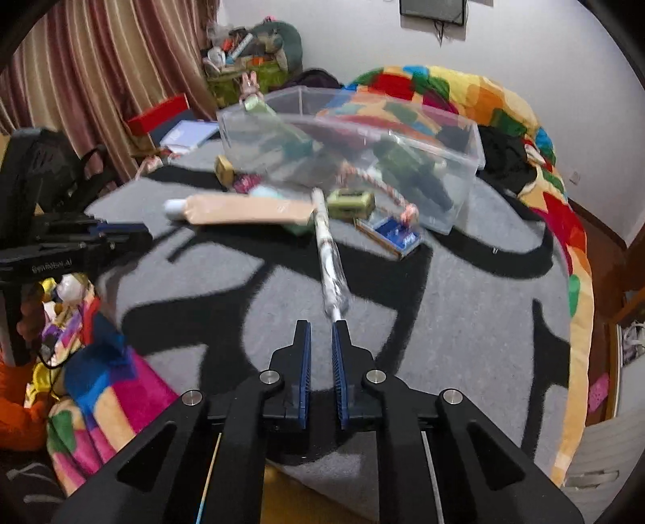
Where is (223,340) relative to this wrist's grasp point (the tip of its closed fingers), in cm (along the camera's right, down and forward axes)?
(-5.5, 0.6, 0.4)

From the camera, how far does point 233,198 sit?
0.637ft

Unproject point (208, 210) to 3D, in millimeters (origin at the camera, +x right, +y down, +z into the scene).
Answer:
(-92, -48, 193)

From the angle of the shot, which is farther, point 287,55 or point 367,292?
point 287,55

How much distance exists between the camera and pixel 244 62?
1.237 metres

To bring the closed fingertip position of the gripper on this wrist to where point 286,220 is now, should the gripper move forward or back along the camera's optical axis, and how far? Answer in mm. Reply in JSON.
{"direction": "forward", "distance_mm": 46}

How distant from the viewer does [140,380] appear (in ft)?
0.375

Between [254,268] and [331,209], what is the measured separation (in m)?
0.078

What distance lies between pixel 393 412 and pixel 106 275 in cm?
24.4

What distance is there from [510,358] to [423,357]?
6.8 cm

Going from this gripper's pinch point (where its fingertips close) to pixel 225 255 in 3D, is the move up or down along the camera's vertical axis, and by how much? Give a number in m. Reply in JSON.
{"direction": "up", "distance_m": 0.045}

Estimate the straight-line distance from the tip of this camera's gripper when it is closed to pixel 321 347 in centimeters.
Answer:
0.8

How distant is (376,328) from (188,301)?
123mm

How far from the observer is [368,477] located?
8.6 centimetres

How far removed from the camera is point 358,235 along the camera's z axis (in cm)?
19.0

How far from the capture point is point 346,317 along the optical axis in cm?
14.3

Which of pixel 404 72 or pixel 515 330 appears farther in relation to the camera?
pixel 404 72

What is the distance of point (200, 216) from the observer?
0.632 ft

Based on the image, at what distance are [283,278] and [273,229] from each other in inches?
1.99

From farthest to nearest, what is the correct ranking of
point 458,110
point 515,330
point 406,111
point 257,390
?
point 458,110, point 406,111, point 515,330, point 257,390

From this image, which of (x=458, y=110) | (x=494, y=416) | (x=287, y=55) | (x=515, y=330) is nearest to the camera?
(x=494, y=416)

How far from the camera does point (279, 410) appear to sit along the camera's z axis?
6.4cm

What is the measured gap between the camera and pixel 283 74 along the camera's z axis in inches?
55.43

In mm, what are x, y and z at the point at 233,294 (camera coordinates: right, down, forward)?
(-54, 18, 156)

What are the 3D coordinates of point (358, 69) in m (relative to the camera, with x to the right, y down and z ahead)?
(0.297, -1.404, 1.333)

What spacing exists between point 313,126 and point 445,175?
112mm

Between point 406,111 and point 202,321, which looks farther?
point 406,111
